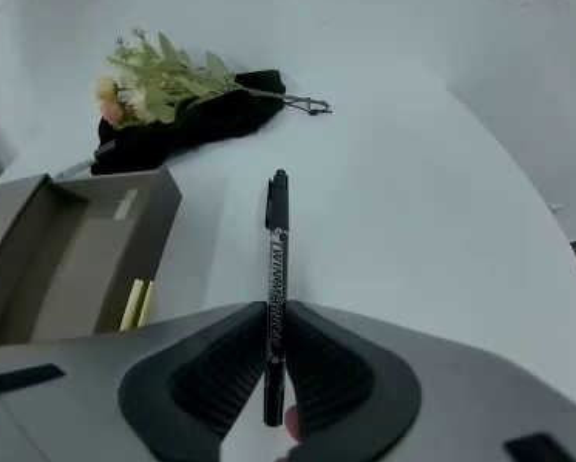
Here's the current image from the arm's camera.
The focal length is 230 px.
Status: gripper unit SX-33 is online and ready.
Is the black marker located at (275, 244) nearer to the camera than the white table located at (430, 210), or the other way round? black marker
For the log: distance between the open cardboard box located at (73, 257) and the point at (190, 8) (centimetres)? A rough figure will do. 36
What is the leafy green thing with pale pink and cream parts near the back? It is a small bunch of flowers.
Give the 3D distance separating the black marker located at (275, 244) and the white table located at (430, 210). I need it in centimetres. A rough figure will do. 16
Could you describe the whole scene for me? A gripper with dark jaws is positioned around a slim black item above a white table. A grey open box sits on the left, and behind it some flowers lie on a dark cloth.
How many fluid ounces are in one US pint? 16 US fluid ounces
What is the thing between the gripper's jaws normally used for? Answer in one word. Writing
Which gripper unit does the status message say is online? The unit that is online is SX-33.
